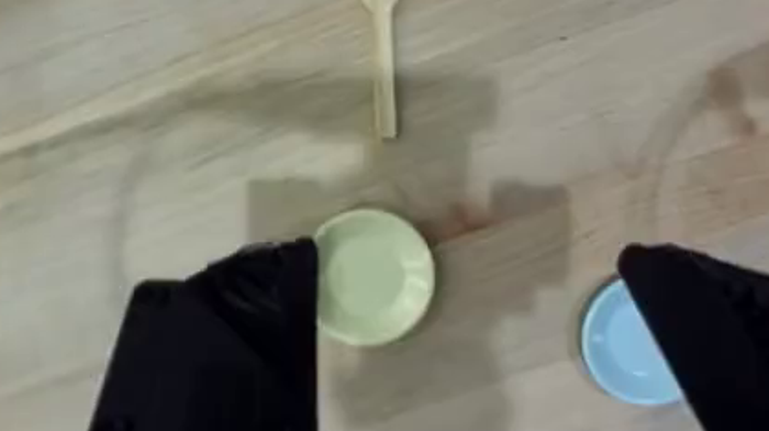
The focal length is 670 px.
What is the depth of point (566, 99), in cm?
39.6
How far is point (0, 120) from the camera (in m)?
0.41
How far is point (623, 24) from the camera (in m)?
0.39
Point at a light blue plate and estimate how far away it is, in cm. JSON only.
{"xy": [628, 369], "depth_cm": 40.0}
